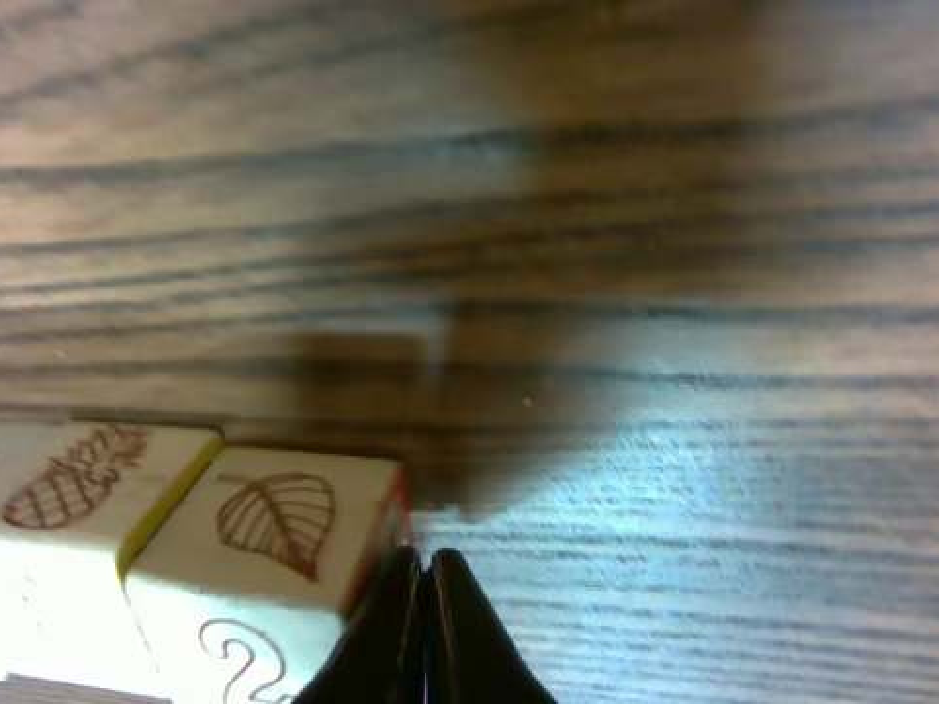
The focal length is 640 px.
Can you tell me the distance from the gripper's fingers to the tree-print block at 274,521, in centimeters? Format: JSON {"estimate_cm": 2.4}
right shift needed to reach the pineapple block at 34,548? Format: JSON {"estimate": false}
